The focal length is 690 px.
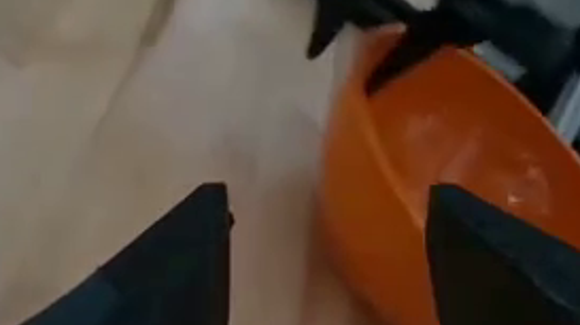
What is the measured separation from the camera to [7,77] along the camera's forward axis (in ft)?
1.122

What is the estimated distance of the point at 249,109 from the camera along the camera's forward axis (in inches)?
17.76

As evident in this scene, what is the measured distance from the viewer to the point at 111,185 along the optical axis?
34.4cm

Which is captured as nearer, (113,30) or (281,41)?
(113,30)

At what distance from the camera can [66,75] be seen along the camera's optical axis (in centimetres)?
36.8

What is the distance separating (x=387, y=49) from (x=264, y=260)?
13.3 cm

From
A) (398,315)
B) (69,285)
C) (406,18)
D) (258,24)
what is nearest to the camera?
(69,285)

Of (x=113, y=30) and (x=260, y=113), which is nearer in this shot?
(x=113, y=30)

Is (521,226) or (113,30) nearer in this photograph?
(521,226)

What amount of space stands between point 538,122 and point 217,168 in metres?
0.221

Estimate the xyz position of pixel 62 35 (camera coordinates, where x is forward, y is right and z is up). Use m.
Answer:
(0.383, -0.129, 0.073)

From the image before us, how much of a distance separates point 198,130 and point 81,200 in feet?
0.326

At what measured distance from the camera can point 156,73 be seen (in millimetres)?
414

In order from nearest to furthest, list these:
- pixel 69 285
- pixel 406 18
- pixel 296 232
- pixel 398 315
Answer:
pixel 69 285 → pixel 398 315 → pixel 296 232 → pixel 406 18

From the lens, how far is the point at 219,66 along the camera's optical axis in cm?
45.8

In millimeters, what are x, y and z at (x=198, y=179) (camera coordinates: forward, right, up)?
(386, -51, -9)

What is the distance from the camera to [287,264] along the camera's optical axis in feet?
1.280

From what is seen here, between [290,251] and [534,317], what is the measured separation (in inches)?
12.78

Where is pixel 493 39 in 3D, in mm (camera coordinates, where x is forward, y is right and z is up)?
(326, 97, 59)

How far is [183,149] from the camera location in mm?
392

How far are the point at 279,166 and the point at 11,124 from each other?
168 mm

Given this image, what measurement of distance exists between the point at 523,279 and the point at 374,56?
0.305 metres

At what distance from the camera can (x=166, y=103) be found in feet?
1.327
